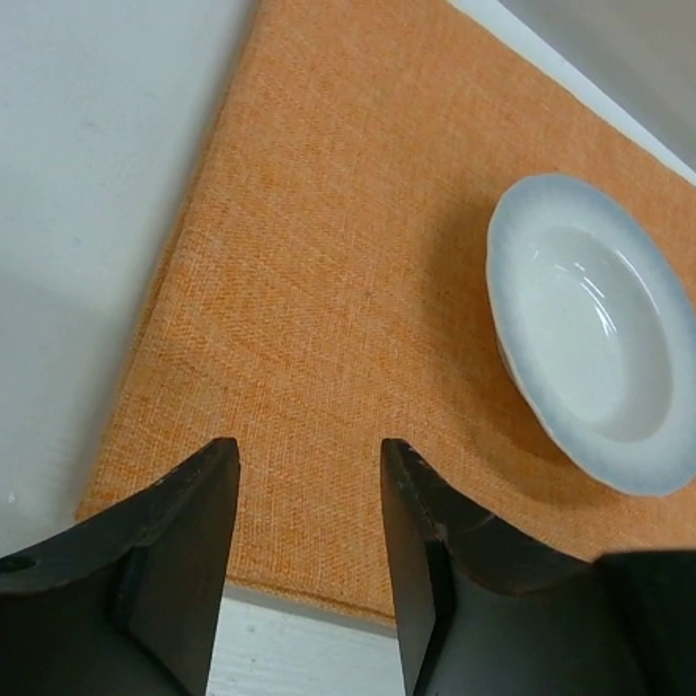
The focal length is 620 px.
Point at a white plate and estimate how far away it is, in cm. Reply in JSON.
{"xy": [600, 337], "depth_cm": 36.9}
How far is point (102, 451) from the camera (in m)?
0.195
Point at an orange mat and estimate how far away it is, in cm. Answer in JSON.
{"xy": [338, 283], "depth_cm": 28.0}
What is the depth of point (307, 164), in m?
0.289
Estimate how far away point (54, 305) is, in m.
0.221
